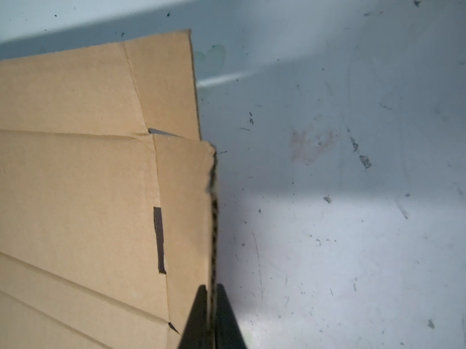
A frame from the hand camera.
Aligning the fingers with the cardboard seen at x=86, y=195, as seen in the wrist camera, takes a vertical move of 0.8 cm up.
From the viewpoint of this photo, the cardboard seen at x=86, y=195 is 15.7 cm away.
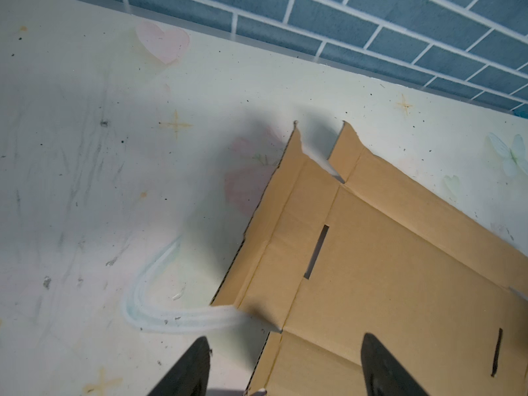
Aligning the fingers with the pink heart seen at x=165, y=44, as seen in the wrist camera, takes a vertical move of 13.7 cm up.
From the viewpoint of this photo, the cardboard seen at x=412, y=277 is 27.4 cm away.
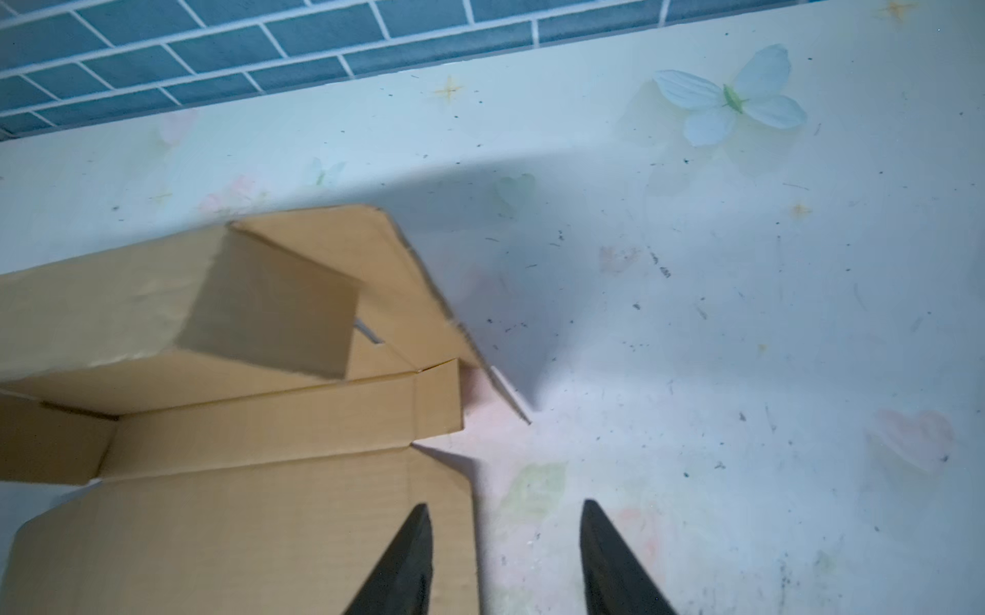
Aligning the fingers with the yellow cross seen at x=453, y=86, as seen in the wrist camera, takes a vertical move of 12.9 cm up.
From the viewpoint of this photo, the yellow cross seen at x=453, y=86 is 34.7 cm away.
